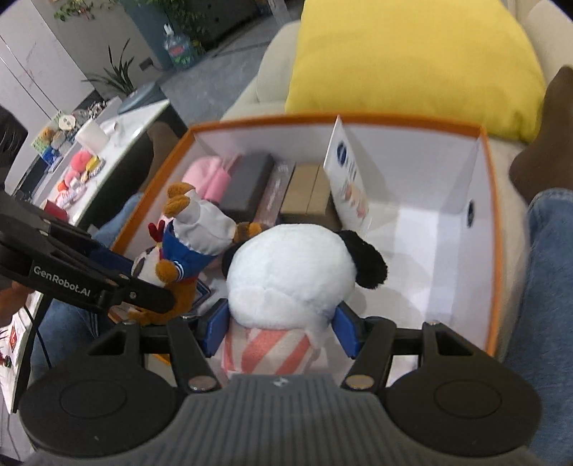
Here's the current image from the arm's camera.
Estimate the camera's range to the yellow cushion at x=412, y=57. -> about 27.2 cm
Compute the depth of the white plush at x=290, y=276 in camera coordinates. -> about 11.8 cm
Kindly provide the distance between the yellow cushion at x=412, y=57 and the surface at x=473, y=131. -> about 21.0 cm
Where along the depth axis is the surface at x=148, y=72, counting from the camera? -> about 211.2 cm
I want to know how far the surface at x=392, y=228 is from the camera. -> about 26.2 cm
